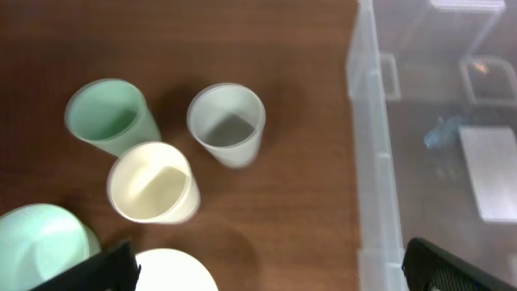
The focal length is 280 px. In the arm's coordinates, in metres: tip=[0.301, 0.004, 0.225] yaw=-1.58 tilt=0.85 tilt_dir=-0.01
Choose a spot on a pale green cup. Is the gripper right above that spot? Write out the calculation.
Pale green cup: pixel (110, 121)
Spot straight below the gripper: (271, 267)
Error right in the picture ≈ -0.200 m
Error up in the picture ≈ 0.165 m
Picture right, in the arm's axes = (cos(yaw), sin(yaw)) = (cos(-1.58), sin(-1.58)) = (-0.009, -1.000)
Picture up, in the arm's axes = (-sin(yaw), cos(yaw)) = (1.000, -0.009)
Move = error right · picture right + error up · picture up = -0.200 · (-0.009, -1.000) + 0.165 · (1.000, -0.009) = (0.167, 0.199) m
Goal = tip + move = (0.301, 0.004) + (0.167, 0.199) = (0.468, 0.203) m
Length of the move = √(0.167² + 0.199²) = 0.260 m
Lined up (within 0.02 m)? 0.260 ≥ 0.02, so no
